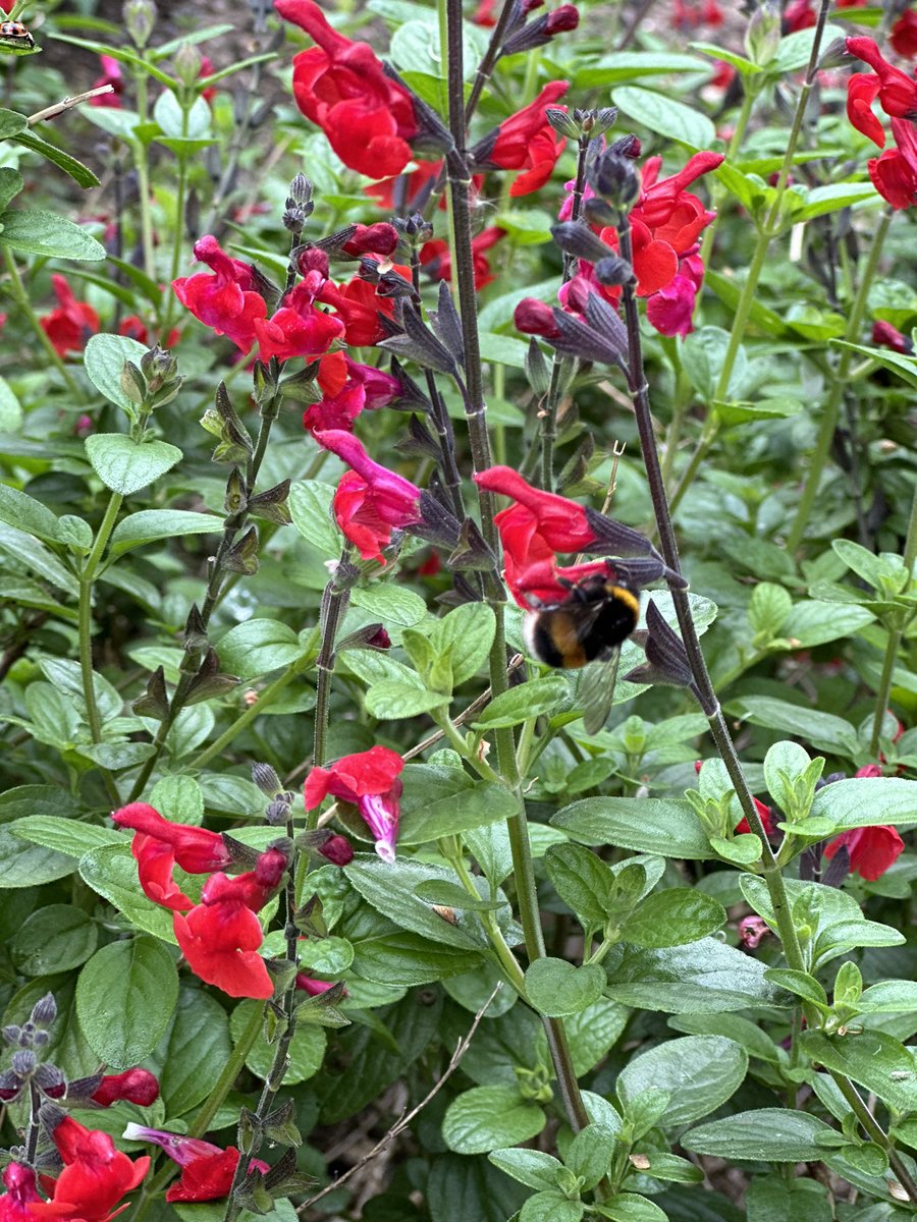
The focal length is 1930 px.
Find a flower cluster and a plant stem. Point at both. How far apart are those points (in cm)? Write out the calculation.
Flower cluster: at (652, 252), depth ~ 29.4 cm
Plant stem: at (214, 589), depth ~ 31.4 cm
Difference across the image ~ 8.6 cm
Depth difference = 31.4 - 29.4 = 2.0 cm
Straight-line distance = sqrt(difference across the image**2 + depth difference**2) = sqrt(8.6**2 + 2.0**2) = 8.8 cm
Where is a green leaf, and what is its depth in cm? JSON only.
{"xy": [690, 979], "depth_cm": 29.2}
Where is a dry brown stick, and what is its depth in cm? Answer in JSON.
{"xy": [411, 1113], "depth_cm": 30.6}
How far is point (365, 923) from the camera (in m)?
0.305
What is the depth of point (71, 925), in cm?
32.3
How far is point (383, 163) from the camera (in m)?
0.262
